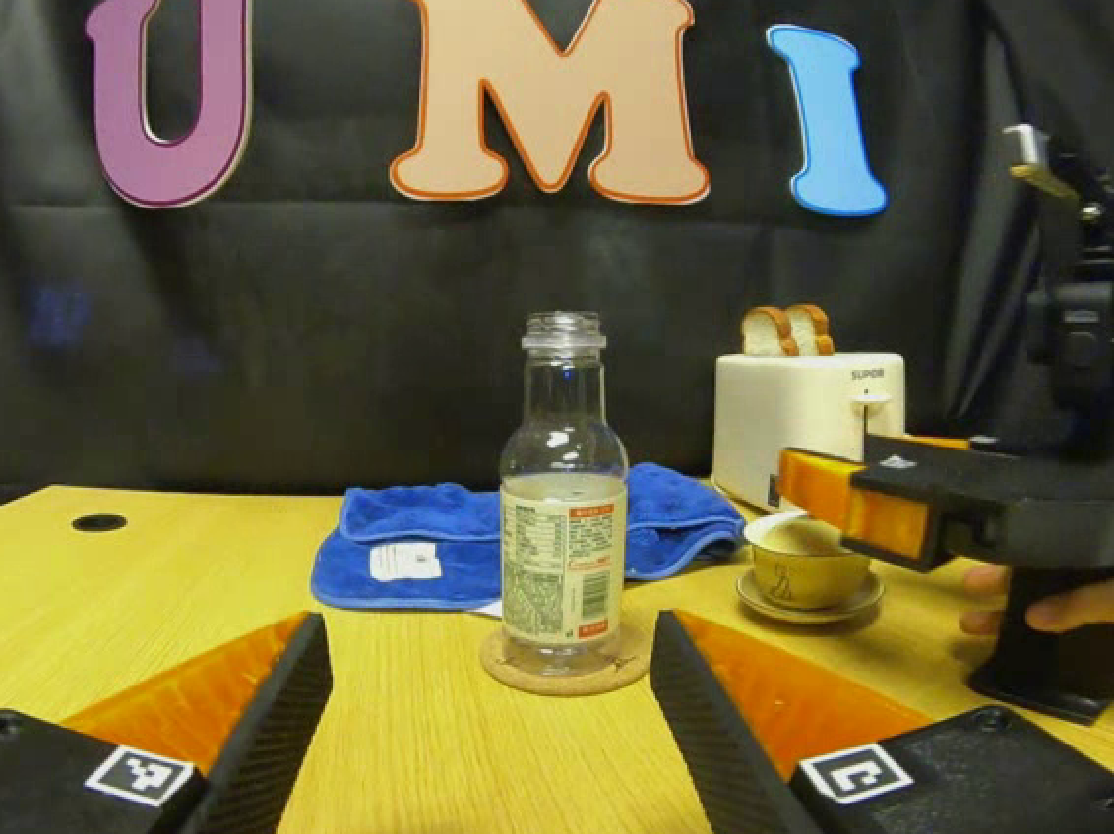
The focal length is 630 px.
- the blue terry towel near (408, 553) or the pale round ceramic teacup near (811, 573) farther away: the blue terry towel
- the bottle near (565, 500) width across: 0.06 m
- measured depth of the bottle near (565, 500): 0.26 m
